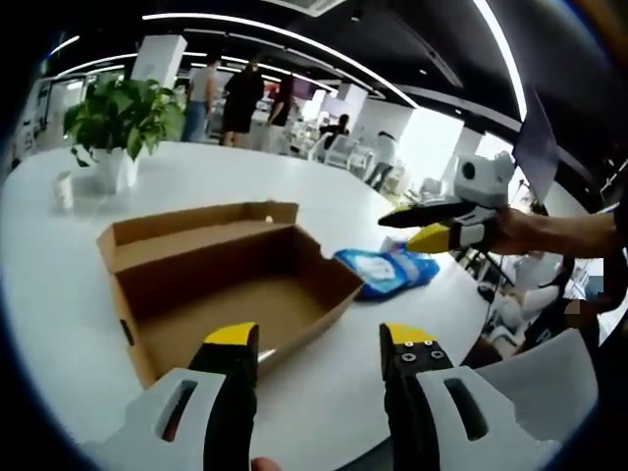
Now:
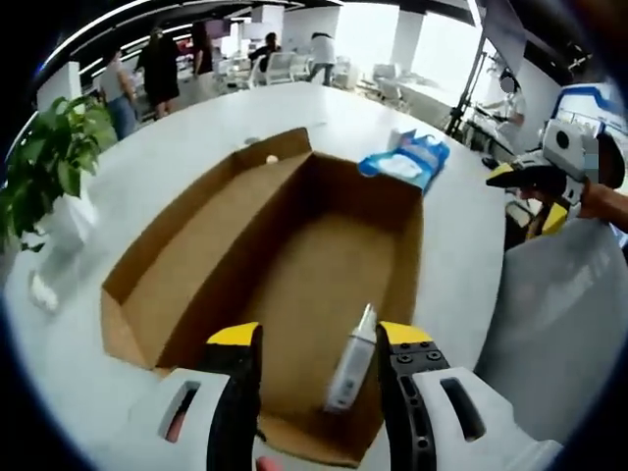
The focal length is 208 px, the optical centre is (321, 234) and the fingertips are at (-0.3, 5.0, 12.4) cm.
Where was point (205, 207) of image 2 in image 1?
[207, 227]
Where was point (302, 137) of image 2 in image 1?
[293, 211]
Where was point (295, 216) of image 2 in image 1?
[261, 266]
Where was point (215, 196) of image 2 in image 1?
[216, 225]
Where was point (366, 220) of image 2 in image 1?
[317, 297]
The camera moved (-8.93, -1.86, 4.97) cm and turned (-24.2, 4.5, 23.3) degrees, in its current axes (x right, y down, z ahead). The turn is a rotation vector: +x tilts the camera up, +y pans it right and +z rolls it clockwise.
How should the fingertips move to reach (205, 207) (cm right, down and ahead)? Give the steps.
Match in image 1: (207, 227)
Lens distortion: too large to triangulate
Depth ≈ 26.6 cm
Right of the camera ≈ -16.8 cm
Down from the camera ≈ -3.9 cm
Offset = (right, down, depth) − fingertips = (-16.8, -3.9, 26.6) − (-0.3, 5.0, 12.4) = (-16.5, -8.9, 14.2) cm
Between the fingers? no
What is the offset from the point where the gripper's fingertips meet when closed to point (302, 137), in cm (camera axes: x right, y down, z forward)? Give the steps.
Match in image 1: (293, 211)
Lens distortion: small
With the camera's turn undone = (293, 211) rotated by (24.2, -4.5, -23.3) degrees = (244, 133)
Disparity in x = 244 − 302 = -58 px
Pixels from centre = 244 − 321 = -77 px
Depth = (focal length × move right − pixels from centre × move ahead) ÷ disparity = (208 × (-8.93) − (-77) × 4.97) ÷ (-58) = (-1857.44 − (-382.69)) ÷ (-58) = -1474.75 ÷ (-58) = 25.4 cm
Right of the camera ≈ -2.5 cm
Down from the camera ≈ -12.7 cm
Offset = (right, down, depth) − fingertips = (-2.5, -12.7, 25.4) − (-0.3, 5.0, 12.4) = (-2.2, -17.7, 13.0) cm
Between the fingers? no
